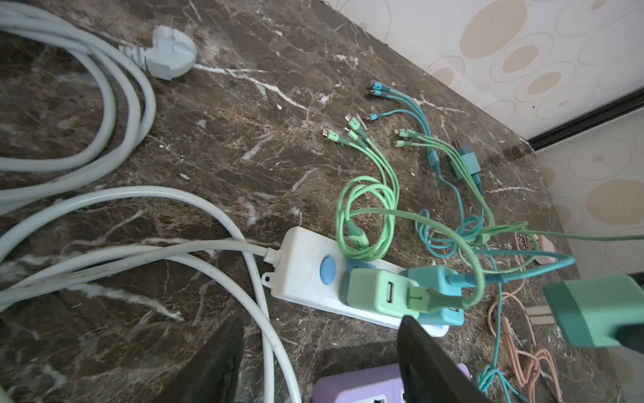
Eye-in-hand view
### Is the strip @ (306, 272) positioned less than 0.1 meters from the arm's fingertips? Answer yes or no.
Yes.

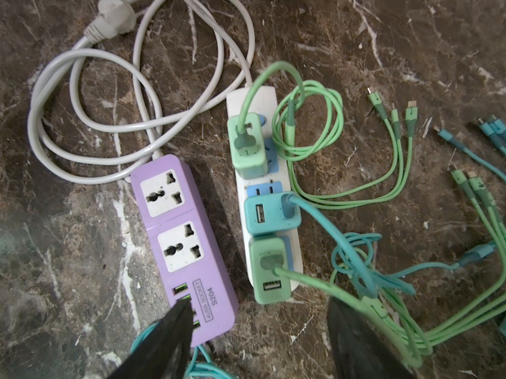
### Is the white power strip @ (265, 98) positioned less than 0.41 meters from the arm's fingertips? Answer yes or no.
Yes.

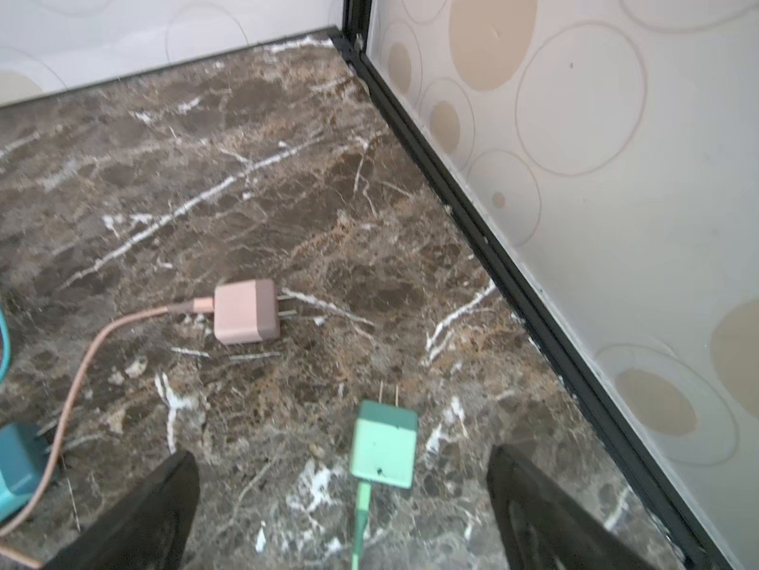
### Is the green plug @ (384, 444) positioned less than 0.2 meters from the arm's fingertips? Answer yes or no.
Yes.

